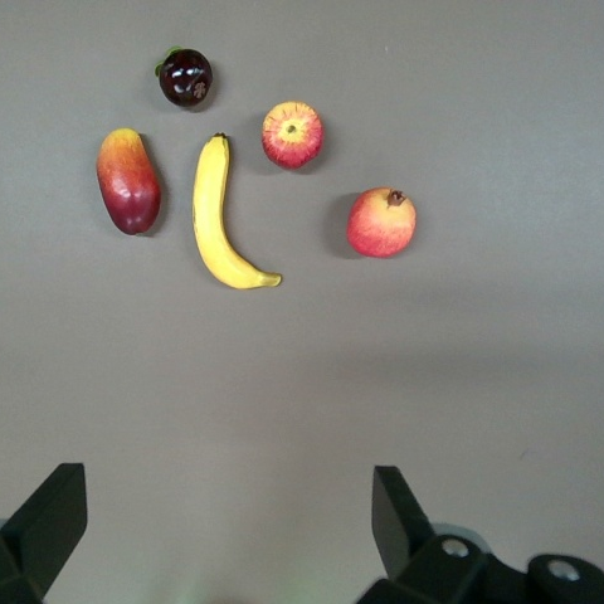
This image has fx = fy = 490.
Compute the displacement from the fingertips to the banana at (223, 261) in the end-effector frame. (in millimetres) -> left by 34 mm; up by 80 mm; forward by 427 mm
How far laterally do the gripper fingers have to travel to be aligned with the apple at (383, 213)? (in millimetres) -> right by 144 mm
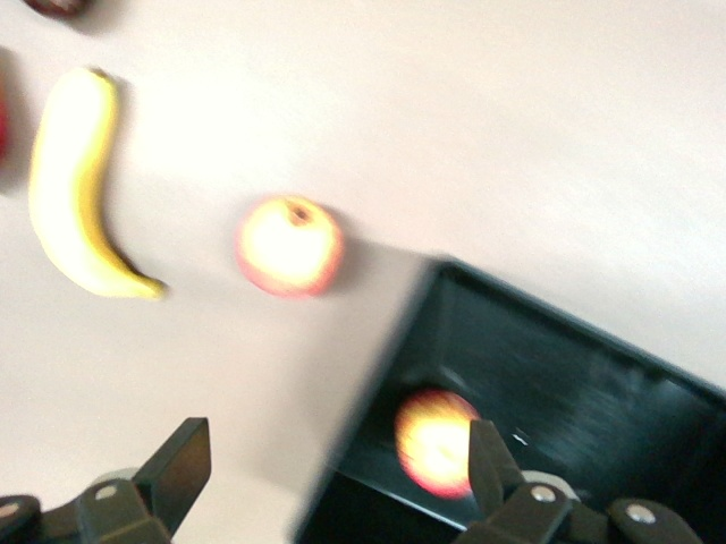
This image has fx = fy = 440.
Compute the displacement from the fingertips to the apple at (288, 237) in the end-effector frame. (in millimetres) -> left by 45 mm; up by 77 mm; forward by 155 mm
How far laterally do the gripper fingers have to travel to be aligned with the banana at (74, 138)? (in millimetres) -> left by 230 mm
